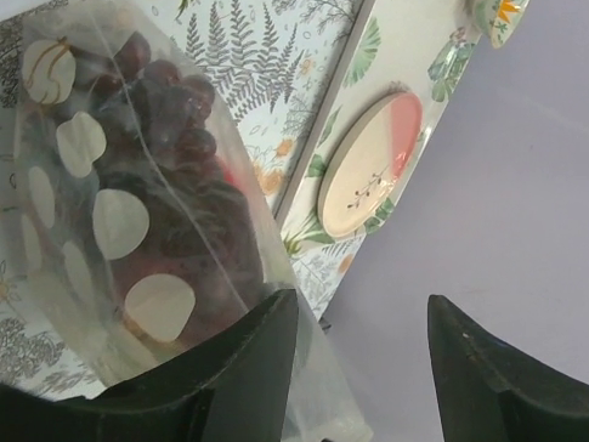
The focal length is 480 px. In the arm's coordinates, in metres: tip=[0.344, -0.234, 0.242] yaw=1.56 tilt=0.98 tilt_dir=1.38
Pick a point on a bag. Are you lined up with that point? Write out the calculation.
Bag: pixel (151, 233)
Going straight down, the gripper lands at: (71, 117)
Error right in the picture ≈ -0.016 m (measured in the arm's xy plane; from this camera angle, the point appears right of the landing spot)
Error up in the picture ≈ -0.022 m
Picture right, in the arm's axes = (cos(yaw), sin(yaw)) = (cos(1.56), sin(1.56)) = (0.011, 1.000)
Picture up, in the arm's axes = (-sin(yaw), cos(yaw)) = (-1.000, 0.011)
Move = error right × picture right + error up × picture up = -0.016 × (0.011, 1.000) + (-0.022) × (-1.000, 0.011) = (0.022, -0.016) m
Goal = tip + move = (0.344, -0.234) + (0.022, -0.016) = (0.366, -0.250) m
Distance to move = √(0.022² + (-0.016)²) = 0.027 m
Lined up (within 0.02 m)? 0.027 ≥ 0.02, so no
